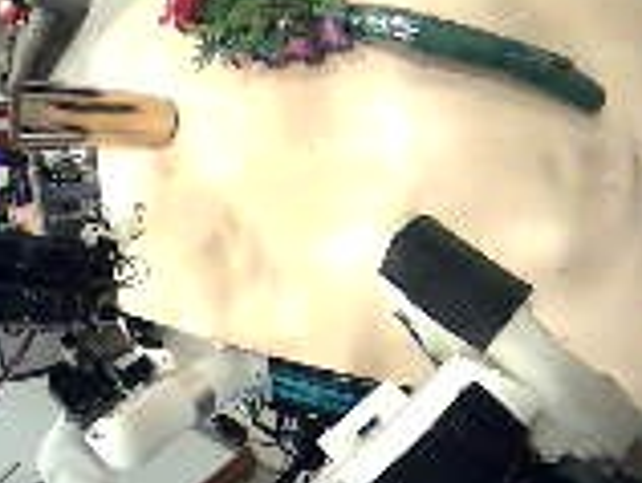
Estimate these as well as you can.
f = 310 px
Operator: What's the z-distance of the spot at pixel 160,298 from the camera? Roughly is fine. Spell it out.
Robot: sixty-two centimetres
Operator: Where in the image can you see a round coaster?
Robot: no round coaster in this image
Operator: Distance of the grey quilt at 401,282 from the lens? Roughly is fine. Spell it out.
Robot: can't see any grey quilt
